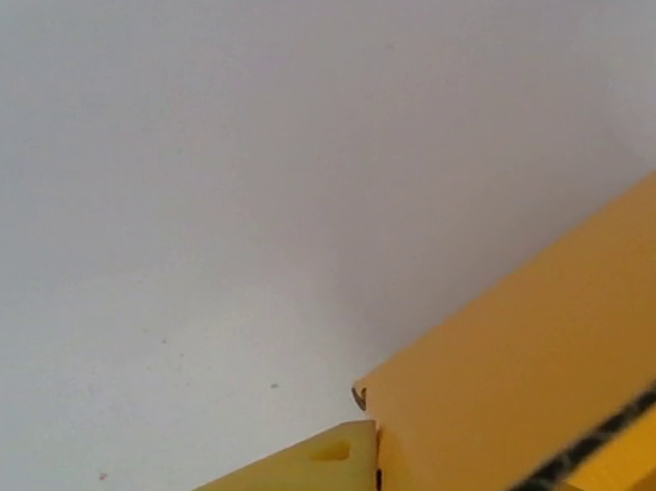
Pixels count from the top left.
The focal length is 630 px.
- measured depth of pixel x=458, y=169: 0.264 m
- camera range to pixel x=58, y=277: 0.276 m
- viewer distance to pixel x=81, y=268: 0.276 m
